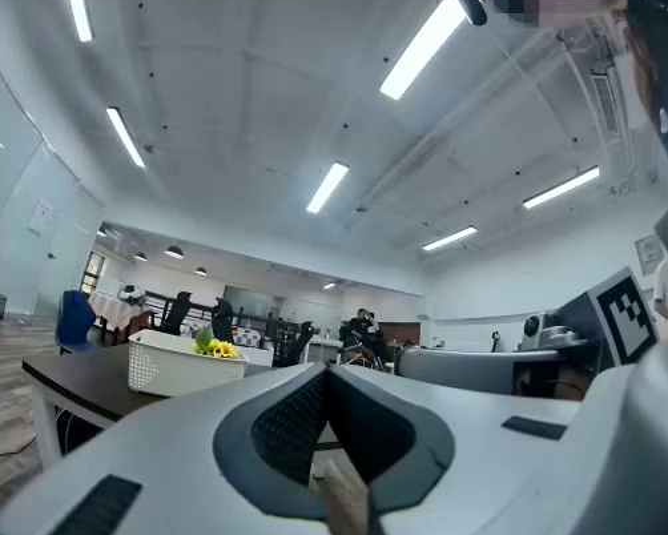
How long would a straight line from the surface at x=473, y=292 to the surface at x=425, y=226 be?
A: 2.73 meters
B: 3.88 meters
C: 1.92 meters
C
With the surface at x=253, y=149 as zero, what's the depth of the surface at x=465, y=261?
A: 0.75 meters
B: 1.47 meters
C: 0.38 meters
B
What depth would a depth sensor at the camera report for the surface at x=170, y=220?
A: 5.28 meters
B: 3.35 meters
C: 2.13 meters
B
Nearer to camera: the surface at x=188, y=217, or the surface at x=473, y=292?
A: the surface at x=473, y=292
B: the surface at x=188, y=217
B
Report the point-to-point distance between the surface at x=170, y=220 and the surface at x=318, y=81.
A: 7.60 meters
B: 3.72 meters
B
